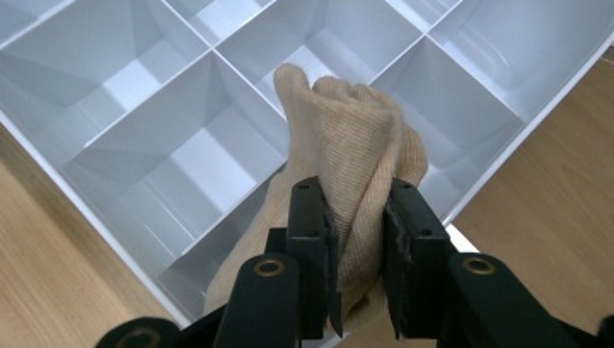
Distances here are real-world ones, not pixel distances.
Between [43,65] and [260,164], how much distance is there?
11.6cm

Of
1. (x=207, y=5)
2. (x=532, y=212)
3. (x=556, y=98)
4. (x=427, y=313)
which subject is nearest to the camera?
(x=427, y=313)

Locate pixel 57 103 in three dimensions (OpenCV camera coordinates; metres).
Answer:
(-0.137, -0.039, 0.207)

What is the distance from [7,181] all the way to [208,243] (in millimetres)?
138

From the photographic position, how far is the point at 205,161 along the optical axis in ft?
0.696

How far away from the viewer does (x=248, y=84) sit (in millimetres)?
166

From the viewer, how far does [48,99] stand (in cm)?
20.1

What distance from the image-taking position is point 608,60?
23.6cm

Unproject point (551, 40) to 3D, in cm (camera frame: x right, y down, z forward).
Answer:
(13.7, -7.5, 20.3)

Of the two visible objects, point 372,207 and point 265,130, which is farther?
point 265,130

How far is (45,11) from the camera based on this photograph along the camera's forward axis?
8.97 inches

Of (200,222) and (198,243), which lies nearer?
(198,243)

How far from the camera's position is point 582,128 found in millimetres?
226

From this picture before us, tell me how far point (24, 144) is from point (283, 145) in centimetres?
10.8

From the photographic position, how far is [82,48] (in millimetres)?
195

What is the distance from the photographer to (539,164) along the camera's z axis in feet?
0.719

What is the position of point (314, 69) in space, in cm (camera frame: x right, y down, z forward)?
(0.5, -6.5, 22.9)

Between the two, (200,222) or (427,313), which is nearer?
(427,313)

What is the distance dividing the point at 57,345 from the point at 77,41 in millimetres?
154

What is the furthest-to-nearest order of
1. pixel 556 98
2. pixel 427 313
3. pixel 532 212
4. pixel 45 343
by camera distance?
pixel 532 212
pixel 45 343
pixel 556 98
pixel 427 313

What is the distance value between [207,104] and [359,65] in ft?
0.312

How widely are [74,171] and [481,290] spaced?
149mm

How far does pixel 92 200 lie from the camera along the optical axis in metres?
0.138
